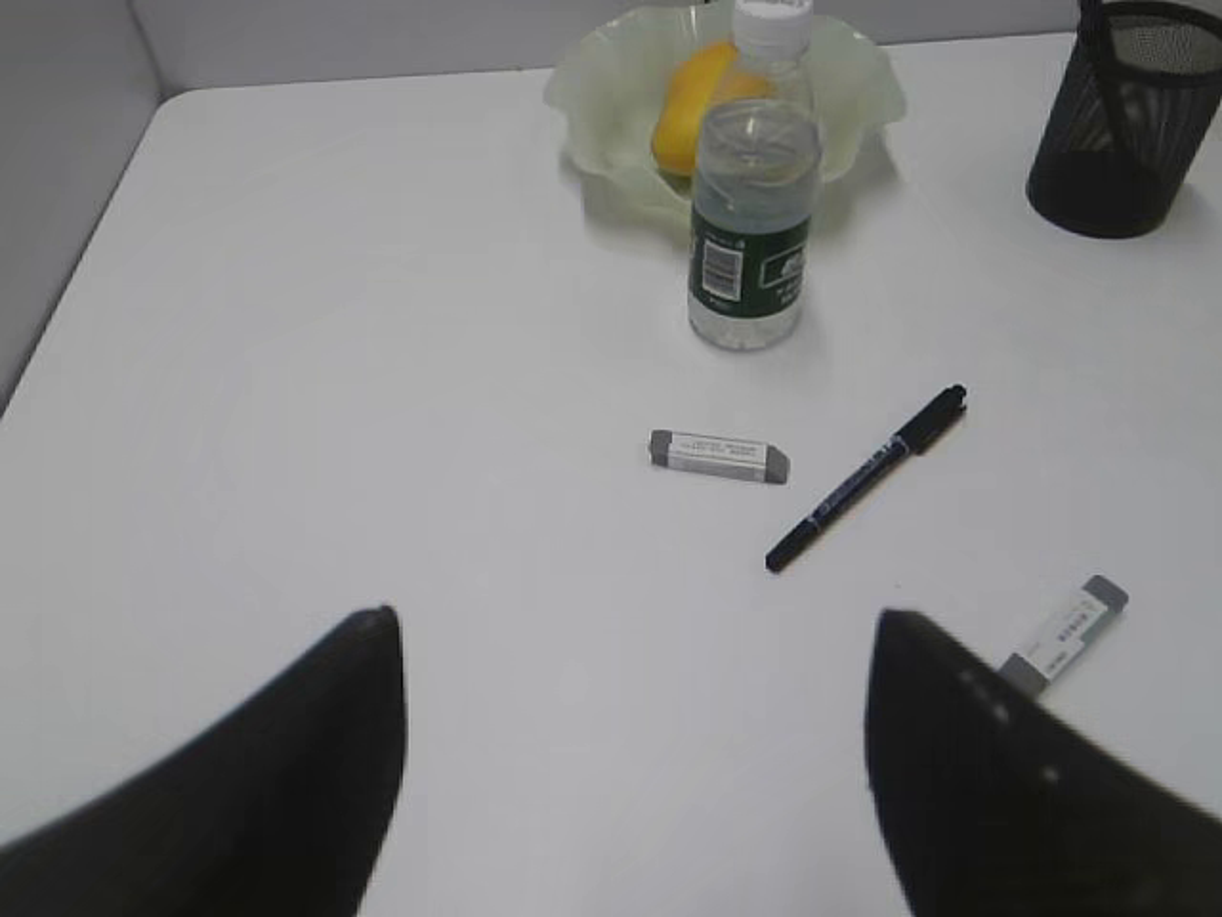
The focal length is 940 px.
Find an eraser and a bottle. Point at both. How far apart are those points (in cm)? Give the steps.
Eraser: at (745, 459), depth ~ 43.4 cm
Bottle: at (757, 153), depth ~ 40.9 cm
Gap across the image ~ 13.4 cm
Depth gap = 43.4 - 40.9 = 2.5 cm
Distance = sqrt(gap across the image**2 + depth gap**2) = sqrt(13.4**2 + 2.5**2) = 13.6 cm
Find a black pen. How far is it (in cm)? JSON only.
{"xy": [919, 434], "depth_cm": 44.1}
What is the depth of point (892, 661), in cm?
10.8
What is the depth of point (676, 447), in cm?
43.9
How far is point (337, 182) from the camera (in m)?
0.608
